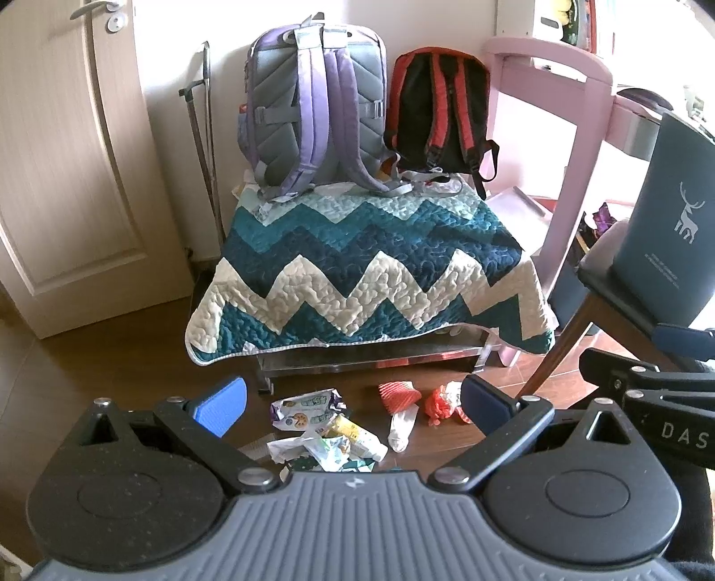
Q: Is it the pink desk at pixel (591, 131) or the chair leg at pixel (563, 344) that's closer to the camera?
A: pink desk
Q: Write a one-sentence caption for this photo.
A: A robot gripper faces scattered wrappers on the floor in front of a covered bench holding two bags.
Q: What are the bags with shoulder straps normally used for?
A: They are used for carrying belongings on your back.
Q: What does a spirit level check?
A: Whether a surface is level
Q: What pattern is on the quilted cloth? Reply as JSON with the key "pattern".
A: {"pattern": "zigzag"}
